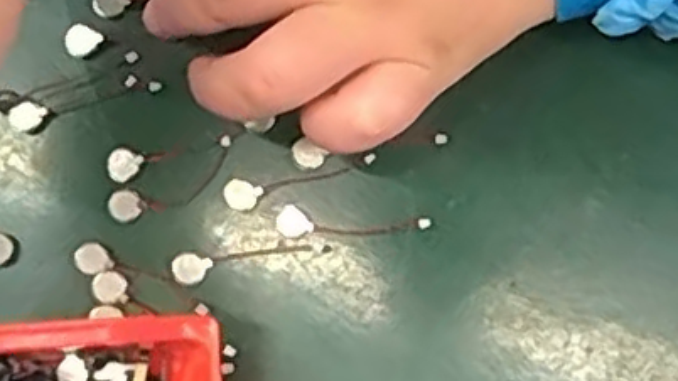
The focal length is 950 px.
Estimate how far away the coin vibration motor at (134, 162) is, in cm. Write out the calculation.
Edge pixels: (108, 177), (229, 135)
Actual span ≈ 3.9 cm
Apparent span = √((229 − 108)² + (177 − 135)²) = 128 px
Distance from the camera = focal length × actual span ÷ apparent span = 950 × 3.9 ÷ 128 = 28.9 cm
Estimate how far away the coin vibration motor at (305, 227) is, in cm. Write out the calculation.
Edge pixels: (275, 217), (428, 230)
Actual span ≈ 4.6 cm
Apparent span = √((428 − 275)² + (230 − 217)²) = 154 px
Distance from the camera = focal length × actual span ÷ apparent span = 950 × 4.6 ÷ 154 = 28.4 cm
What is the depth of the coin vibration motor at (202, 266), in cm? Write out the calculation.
Edge pixels: (169, 268), (331, 251)
Actual span ≈ 4.8 cm
Apparent span = √((331 − 169)² + (268 − 251)²) = 163 px
Distance from the camera = focal length × actual span ÷ apparent span = 950 × 4.8 ÷ 163 = 28.0 cm
